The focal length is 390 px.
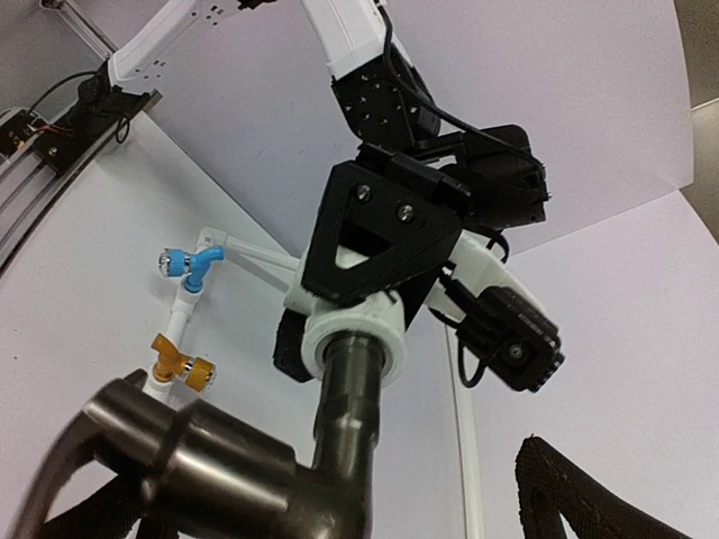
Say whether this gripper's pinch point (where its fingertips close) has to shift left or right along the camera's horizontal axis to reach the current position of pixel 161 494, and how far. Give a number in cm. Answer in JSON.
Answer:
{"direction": "left", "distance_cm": 4.4}

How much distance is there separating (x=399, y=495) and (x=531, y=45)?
2.876ft

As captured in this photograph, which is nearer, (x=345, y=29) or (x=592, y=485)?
(x=592, y=485)

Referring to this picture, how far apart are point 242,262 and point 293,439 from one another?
1.185ft

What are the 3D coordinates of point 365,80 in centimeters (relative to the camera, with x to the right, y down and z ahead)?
(1.0, -13.5, 25.2)

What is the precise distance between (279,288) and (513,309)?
2.254 ft

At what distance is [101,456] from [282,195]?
77.4 centimetres

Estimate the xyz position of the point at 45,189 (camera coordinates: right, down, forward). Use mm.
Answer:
(-420, -112, 410)

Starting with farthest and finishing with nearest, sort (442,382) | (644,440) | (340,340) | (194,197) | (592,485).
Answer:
(442,382) → (194,197) → (644,440) → (340,340) → (592,485)

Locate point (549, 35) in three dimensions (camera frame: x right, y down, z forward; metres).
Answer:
(0.338, -0.400, 0.514)

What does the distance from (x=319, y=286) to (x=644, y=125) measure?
83.1 cm

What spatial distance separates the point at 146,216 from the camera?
57.3 centimetres

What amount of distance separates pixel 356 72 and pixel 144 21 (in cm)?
56.5

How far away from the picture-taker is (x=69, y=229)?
441 mm

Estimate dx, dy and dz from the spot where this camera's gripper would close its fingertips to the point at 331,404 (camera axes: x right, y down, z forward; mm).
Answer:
(-8, -11, 16)

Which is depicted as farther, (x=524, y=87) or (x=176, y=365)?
(x=524, y=87)

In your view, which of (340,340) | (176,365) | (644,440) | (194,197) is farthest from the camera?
(194,197)

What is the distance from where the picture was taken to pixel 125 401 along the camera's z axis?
7.3 centimetres

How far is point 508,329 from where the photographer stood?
6.97 inches

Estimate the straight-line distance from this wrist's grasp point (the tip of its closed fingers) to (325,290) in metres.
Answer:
0.057

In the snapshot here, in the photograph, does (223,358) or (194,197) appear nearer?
(223,358)

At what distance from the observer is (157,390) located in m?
0.450

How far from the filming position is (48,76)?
0.440 m

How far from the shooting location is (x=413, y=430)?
0.765 meters

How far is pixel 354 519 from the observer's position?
7.7cm

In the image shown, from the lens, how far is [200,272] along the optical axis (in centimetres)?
51.1

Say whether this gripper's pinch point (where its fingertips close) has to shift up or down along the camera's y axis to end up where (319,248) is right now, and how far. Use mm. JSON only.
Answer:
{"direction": "up", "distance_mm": 59}
